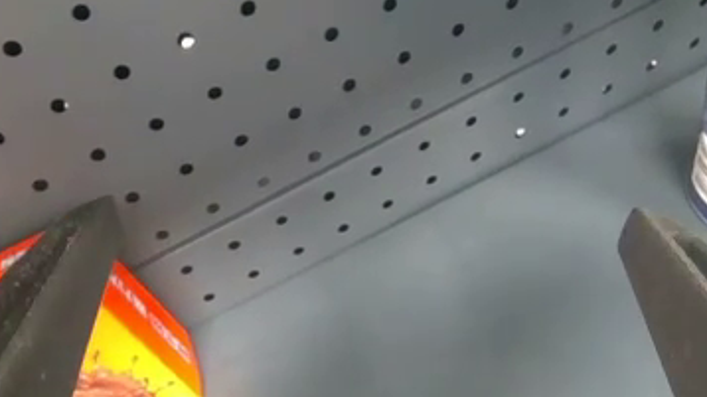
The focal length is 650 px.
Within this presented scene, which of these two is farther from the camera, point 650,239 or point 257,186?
point 257,186

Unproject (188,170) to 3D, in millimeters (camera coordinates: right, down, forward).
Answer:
(-66, -11, 256)

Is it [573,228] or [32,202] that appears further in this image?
[573,228]

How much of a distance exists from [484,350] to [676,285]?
170mm

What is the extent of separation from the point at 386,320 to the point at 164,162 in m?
0.120

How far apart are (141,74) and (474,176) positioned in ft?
0.566

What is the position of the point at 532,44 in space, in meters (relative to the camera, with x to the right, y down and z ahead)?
(0.077, -0.066, 0.292)

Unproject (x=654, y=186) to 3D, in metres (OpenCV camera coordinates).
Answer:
(0.139, -0.005, 0.309)

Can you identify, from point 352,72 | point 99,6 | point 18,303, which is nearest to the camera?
point 18,303

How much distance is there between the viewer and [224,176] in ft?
0.873

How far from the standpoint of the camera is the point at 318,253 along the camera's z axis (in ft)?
1.038

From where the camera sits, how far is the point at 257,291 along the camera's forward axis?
0.315 meters

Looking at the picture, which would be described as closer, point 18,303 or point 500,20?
point 18,303

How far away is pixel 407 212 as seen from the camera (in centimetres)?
32.4

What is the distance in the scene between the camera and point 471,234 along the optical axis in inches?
12.31

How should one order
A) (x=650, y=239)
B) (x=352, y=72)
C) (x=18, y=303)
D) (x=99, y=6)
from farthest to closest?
(x=352, y=72)
(x=99, y=6)
(x=650, y=239)
(x=18, y=303)

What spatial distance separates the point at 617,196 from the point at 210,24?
20.0 cm

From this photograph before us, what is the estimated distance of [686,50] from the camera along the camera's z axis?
0.337m

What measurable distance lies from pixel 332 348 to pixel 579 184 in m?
0.142

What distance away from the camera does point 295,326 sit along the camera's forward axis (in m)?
0.299

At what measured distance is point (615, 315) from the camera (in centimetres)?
27.1

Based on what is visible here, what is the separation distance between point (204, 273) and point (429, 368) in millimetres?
110

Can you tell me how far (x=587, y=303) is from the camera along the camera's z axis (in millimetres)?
277
